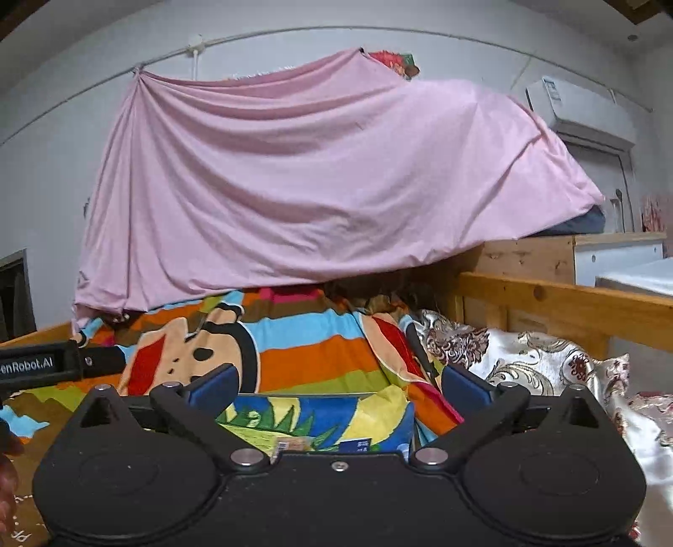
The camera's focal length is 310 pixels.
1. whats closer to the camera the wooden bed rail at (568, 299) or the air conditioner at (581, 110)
The wooden bed rail.
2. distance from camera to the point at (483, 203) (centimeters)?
63 centimeters.
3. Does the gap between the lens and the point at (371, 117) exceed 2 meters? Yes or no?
No.
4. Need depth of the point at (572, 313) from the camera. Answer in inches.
14 inches.
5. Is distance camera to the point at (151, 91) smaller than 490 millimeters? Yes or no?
No.
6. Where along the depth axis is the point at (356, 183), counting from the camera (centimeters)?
70 centimeters.
